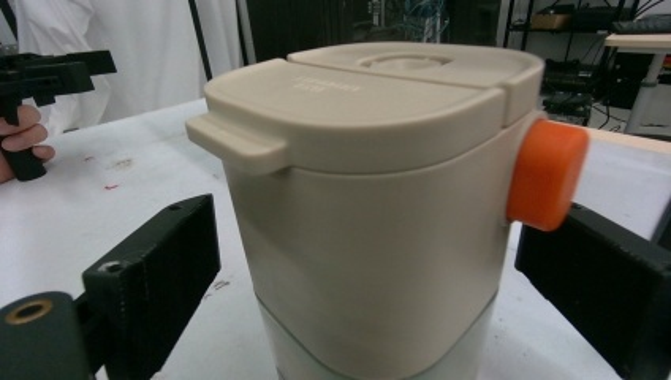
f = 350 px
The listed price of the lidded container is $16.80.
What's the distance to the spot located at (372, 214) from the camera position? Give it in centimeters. 4.4 cm
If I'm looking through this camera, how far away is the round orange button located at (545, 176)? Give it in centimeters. 5.8 cm
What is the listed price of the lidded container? The listed price of the lidded container is $16.80.
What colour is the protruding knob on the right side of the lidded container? Bright orange
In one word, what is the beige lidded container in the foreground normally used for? Storage
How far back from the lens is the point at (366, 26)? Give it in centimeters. 229.8 cm
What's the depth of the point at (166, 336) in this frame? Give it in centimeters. 7.1 cm
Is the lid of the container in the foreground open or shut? The lid of the container is shut.
